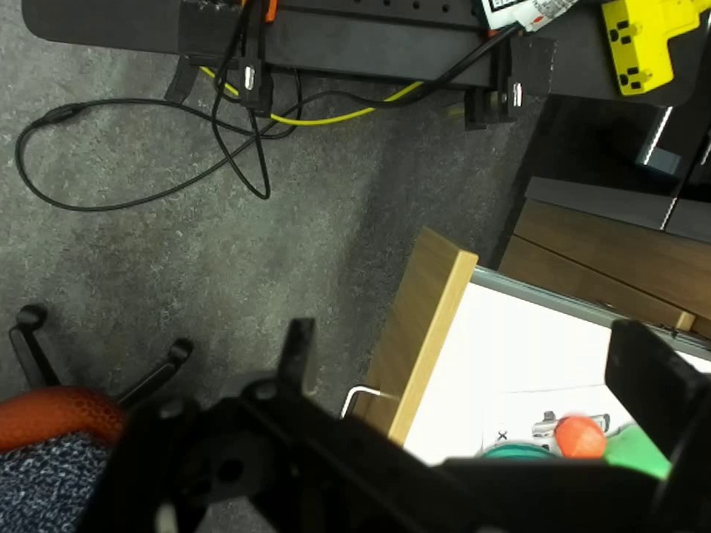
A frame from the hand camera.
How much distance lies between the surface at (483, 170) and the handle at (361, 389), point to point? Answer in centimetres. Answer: 87.1 cm.
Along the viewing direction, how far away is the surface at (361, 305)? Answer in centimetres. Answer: 133.5 cm.
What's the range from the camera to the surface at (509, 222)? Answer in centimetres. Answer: 131.5 cm.
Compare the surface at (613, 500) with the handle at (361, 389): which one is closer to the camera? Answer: The surface at (613, 500).
